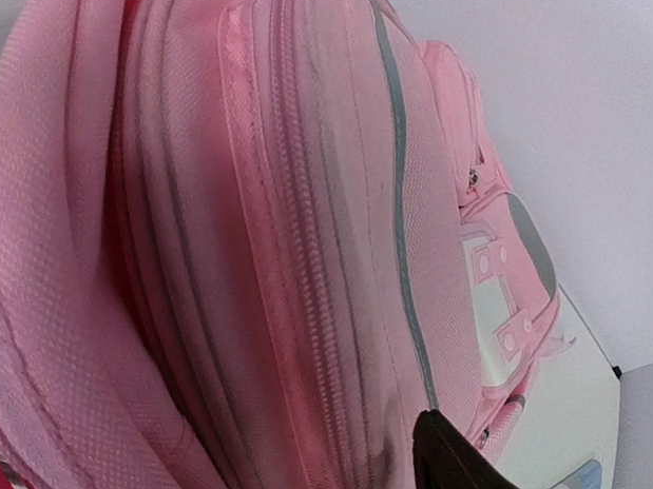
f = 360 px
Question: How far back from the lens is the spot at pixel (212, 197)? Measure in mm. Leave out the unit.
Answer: 78

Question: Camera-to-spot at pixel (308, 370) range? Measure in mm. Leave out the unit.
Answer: 77

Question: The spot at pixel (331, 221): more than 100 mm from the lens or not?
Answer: Nope

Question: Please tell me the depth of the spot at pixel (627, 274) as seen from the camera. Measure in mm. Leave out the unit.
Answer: 473

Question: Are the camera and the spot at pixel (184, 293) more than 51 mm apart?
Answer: Yep

